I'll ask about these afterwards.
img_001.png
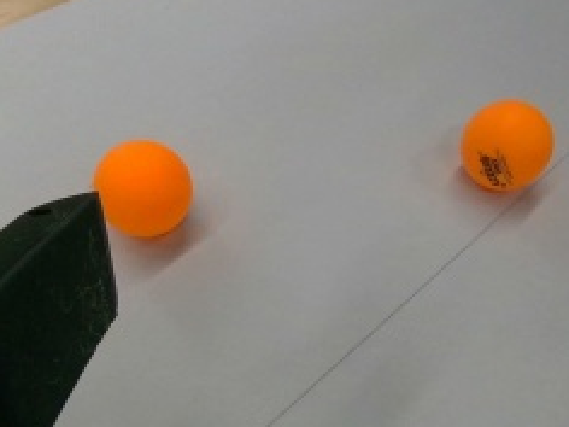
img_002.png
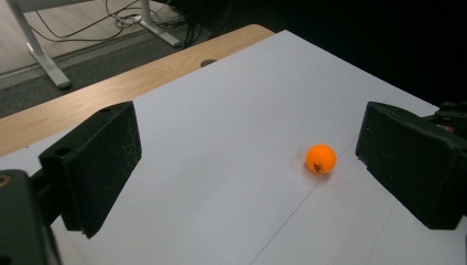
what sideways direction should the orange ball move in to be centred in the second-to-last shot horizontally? left
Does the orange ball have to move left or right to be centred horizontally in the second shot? left
